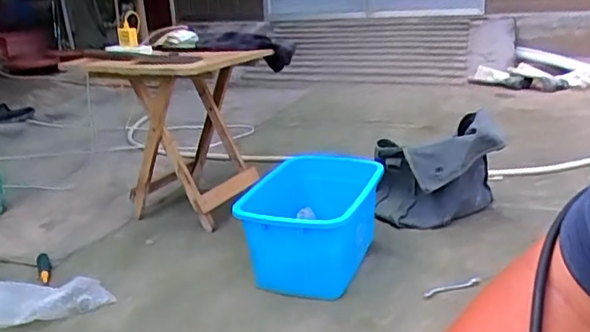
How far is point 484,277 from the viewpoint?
4.089 ft

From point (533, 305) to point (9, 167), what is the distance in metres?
2.130

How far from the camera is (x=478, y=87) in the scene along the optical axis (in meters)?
2.617

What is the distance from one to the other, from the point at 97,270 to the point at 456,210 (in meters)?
0.928

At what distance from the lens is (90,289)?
4.055ft

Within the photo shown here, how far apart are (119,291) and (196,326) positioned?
23.4 centimetres

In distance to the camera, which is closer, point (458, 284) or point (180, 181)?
point (458, 284)

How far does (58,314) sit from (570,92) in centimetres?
232.1

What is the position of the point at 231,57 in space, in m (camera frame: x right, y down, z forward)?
(-0.161, -0.274, 1.409)

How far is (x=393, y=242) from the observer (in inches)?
57.04

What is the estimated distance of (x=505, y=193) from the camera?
1.660m

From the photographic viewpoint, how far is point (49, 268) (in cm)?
139.5

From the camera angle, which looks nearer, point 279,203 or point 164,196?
point 279,203

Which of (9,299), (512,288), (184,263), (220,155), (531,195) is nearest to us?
(512,288)

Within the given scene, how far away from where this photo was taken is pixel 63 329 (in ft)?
3.835

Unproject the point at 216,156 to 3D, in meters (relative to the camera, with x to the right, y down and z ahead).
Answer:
(-0.293, -0.034, 2.081)

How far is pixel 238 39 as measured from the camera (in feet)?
5.173

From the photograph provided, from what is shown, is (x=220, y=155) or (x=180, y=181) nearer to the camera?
(x=180, y=181)

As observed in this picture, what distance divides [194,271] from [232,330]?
0.281 m

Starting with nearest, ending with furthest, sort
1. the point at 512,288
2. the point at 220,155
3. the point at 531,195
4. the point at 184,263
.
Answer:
the point at 512,288, the point at 184,263, the point at 531,195, the point at 220,155

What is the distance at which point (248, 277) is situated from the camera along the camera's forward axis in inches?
53.28

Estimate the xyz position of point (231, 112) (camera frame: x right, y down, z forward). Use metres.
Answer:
(-0.311, -0.264, 2.745)

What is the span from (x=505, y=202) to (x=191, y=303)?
3.047 feet
